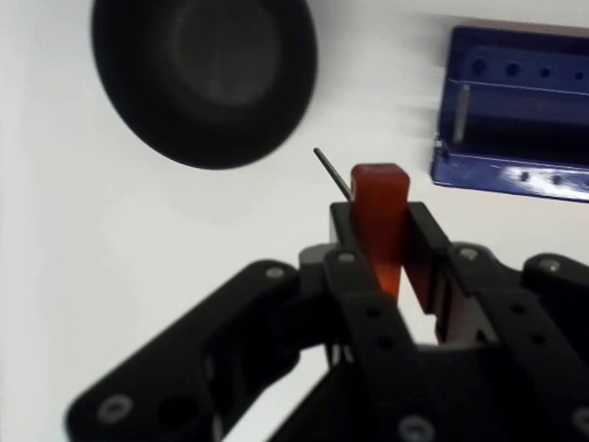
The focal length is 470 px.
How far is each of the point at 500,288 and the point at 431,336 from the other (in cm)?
42.0

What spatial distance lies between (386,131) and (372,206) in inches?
11.55

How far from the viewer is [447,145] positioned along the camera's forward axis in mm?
390

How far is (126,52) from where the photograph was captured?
0.411m

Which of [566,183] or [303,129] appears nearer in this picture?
[566,183]

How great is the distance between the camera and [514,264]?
0.452 meters

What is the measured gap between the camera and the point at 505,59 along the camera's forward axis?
0.343 metres

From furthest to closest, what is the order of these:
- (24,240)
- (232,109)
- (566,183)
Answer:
1. (24,240)
2. (232,109)
3. (566,183)

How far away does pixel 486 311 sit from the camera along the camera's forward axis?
0.095 meters

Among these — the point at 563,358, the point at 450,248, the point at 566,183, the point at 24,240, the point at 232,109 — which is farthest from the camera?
the point at 24,240

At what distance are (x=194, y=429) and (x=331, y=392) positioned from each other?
2.5 cm

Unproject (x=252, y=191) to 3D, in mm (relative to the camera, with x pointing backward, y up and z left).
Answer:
(-477, 30, 42)

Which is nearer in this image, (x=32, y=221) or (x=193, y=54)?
(x=193, y=54)

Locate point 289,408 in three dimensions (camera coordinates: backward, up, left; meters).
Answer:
(-0.558, -0.220, 0.005)

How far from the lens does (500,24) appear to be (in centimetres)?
39.0

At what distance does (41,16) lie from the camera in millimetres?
464

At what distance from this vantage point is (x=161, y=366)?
8.9 centimetres

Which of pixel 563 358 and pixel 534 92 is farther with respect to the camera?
pixel 534 92

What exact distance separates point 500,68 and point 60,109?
41.2 cm

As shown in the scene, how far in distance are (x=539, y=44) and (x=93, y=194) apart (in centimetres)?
44.0

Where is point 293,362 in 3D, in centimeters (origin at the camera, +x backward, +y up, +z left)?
(-12.5, -3.7, 0.0)

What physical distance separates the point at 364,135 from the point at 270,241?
144 mm

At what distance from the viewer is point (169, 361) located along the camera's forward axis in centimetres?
9.1
